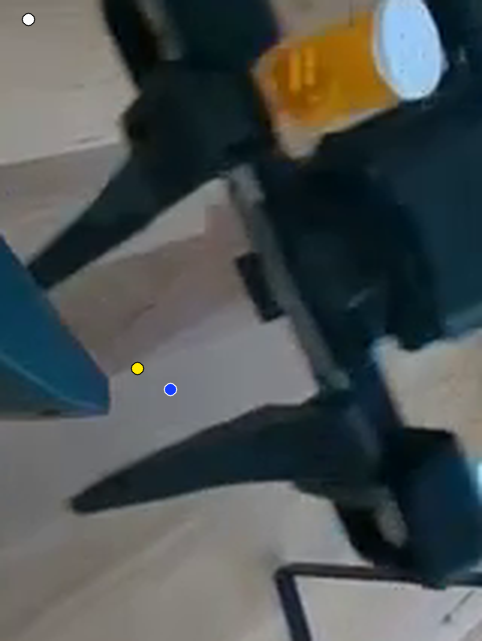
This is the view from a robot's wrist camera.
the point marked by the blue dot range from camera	17 inches
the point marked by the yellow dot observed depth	16 inches
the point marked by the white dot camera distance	16 inches
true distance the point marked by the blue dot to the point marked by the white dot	6 inches
